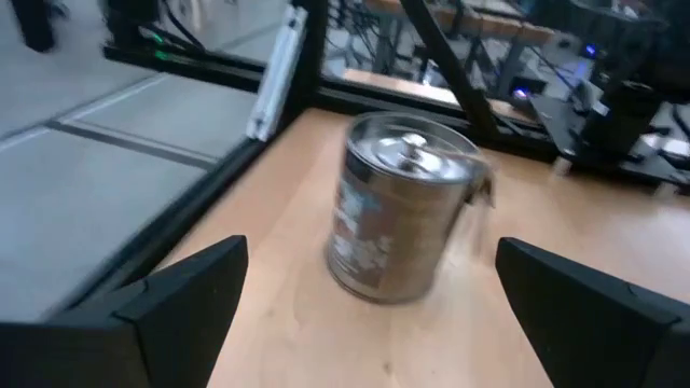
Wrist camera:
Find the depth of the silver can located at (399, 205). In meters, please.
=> 0.171 meters
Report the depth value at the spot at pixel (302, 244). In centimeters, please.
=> 24.4 centimeters
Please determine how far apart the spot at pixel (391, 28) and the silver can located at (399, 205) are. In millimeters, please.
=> 1602 millimeters
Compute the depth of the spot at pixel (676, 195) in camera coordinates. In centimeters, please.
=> 37.7 centimeters
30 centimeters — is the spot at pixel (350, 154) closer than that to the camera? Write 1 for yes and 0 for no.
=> 1
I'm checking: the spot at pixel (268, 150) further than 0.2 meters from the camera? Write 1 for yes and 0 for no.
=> 1
